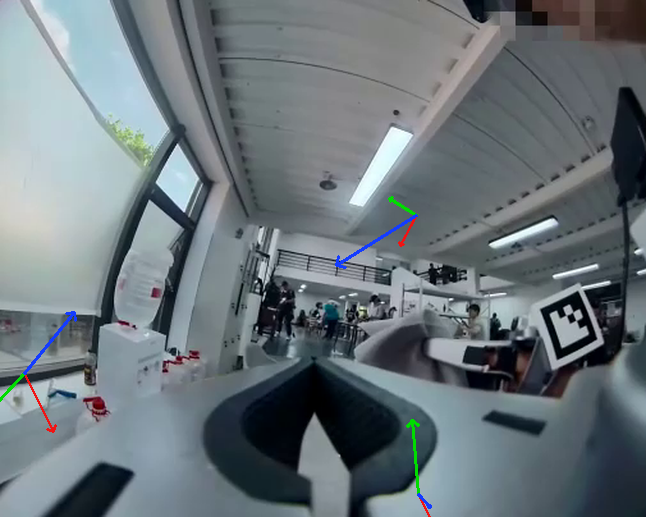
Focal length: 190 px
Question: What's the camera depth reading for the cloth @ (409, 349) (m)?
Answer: 0.22 m

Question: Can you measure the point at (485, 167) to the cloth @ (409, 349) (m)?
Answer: 2.57 m

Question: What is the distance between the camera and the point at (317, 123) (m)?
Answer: 1.68 m

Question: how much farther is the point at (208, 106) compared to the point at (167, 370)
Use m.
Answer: 0.18 m

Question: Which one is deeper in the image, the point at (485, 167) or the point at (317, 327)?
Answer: The point at (317, 327)

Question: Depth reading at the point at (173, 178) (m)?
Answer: 1.62 m

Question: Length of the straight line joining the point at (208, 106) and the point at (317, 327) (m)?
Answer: 4.08 m

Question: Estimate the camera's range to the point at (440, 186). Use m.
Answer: 2.20 m

